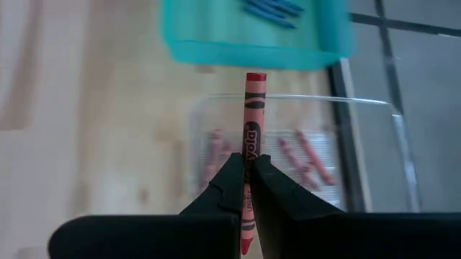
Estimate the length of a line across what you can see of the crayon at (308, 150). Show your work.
Actual size ≈ 9.0 cm
Opposite edges: (296, 131), (331, 185)
Size in the image = √((331 − 296)² + (185 − 131)²) = 64 px
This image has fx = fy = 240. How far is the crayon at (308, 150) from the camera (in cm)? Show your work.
Distance = focal length × actual size ÷ size in the image = 240 × 9.0 ÷ 64 = 33.8 cm
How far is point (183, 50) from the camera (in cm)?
29.0
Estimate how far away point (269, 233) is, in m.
0.08
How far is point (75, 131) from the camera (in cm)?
27.7
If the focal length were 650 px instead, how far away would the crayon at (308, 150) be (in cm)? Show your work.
Distance = focal length × actual size ÷ size in the image = 650 × 9.0 ÷ 64 = 91.4 cm
